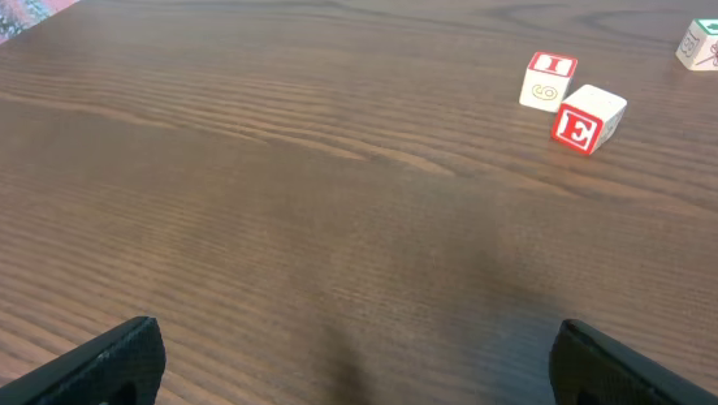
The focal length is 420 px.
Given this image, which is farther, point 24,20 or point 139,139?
point 24,20

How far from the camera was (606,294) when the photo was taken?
0.214 meters

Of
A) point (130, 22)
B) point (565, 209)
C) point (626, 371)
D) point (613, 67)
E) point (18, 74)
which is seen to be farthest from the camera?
point (130, 22)

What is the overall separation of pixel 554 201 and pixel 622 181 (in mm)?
48

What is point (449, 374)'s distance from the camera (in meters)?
0.193

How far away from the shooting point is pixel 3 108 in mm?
367

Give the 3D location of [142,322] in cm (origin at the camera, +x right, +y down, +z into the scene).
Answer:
(-4.6, 2.5, 8.9)

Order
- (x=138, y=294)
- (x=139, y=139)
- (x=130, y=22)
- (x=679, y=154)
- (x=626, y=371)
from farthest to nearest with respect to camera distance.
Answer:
(x=130, y=22), (x=139, y=139), (x=679, y=154), (x=138, y=294), (x=626, y=371)

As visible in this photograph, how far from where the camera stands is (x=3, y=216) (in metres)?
0.276

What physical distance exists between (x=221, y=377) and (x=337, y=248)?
88 millimetres

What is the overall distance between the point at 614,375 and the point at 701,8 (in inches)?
19.55

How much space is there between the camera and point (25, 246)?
25.8 centimetres

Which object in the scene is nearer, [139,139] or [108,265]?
[108,265]

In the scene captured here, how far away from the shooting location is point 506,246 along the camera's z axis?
0.777 ft

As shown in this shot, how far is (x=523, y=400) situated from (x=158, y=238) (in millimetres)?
215

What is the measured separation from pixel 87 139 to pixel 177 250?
0.507ft

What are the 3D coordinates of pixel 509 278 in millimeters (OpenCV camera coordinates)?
(79, 39, 224)

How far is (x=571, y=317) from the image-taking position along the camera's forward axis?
0.207 m

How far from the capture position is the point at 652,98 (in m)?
0.320

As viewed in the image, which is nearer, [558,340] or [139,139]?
[558,340]

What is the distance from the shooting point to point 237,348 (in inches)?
8.12

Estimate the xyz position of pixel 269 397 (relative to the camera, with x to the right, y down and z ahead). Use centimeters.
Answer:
(-4.0, 8.7, 19.0)

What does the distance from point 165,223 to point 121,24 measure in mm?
342
